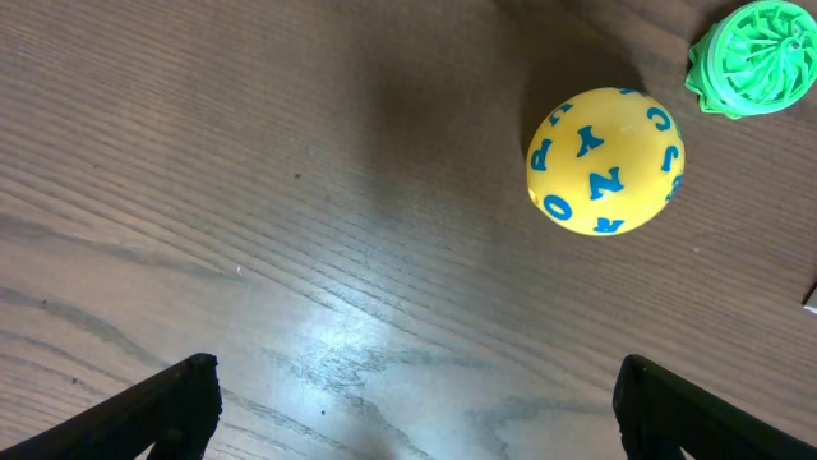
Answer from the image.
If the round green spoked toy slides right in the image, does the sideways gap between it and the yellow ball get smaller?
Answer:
no
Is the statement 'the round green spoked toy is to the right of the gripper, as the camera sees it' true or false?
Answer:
true
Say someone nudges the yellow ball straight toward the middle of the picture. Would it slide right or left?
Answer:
left
